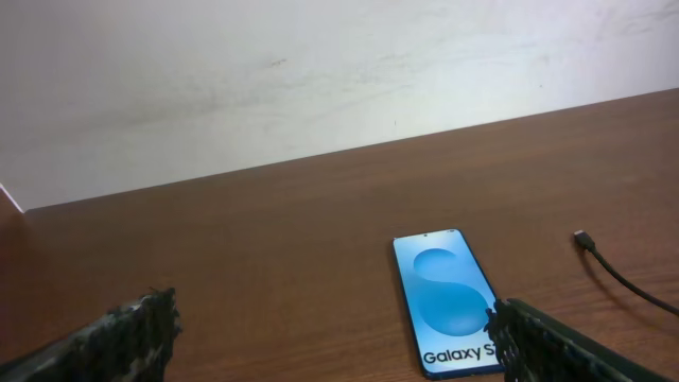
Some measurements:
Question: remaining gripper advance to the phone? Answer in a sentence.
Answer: The forward offset of the phone from the gripper's fingertips along the gripper's pointing direction is 16.3 centimetres.

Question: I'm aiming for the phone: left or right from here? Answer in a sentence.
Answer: Aligning the TCP with the phone requires a shift to the right.

